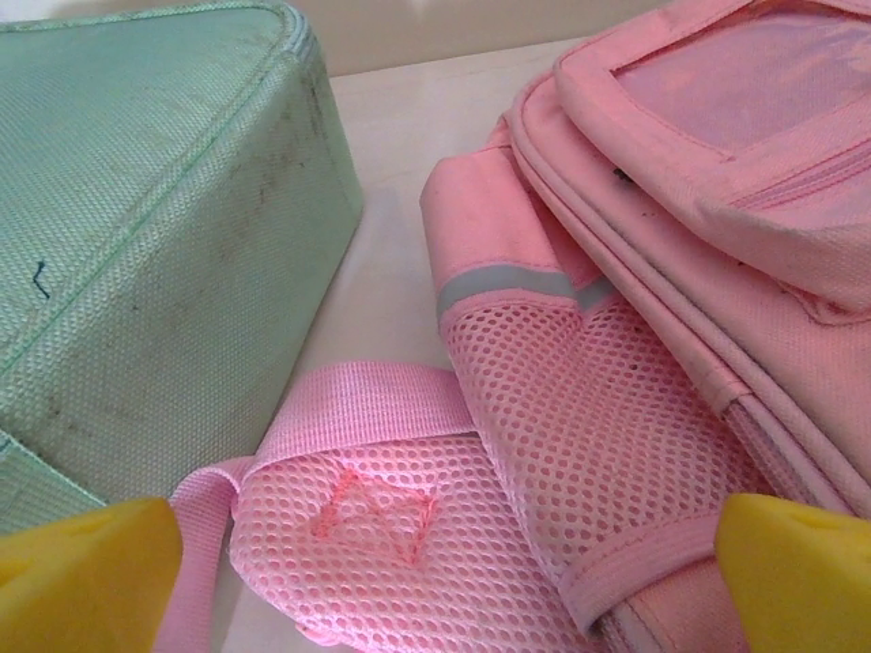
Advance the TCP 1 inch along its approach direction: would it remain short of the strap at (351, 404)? yep
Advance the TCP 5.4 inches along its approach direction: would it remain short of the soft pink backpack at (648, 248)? nope
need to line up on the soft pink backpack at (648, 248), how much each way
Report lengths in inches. 2.1 inches right, 1.2 inches up
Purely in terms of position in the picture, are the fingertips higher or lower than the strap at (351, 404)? lower
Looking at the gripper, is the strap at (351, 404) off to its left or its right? left
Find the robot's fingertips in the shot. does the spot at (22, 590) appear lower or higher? lower
